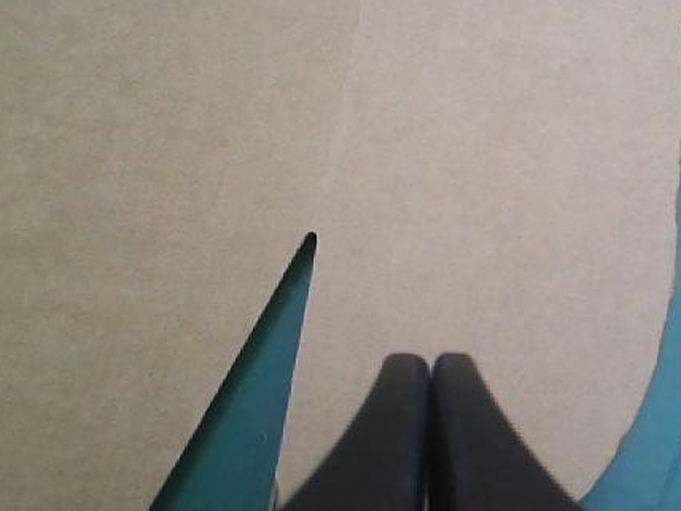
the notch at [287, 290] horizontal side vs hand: left
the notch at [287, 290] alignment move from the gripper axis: 3.6 centimeters to the left and 2.0 centimeters down
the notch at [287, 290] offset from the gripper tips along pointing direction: 8.0 centimeters
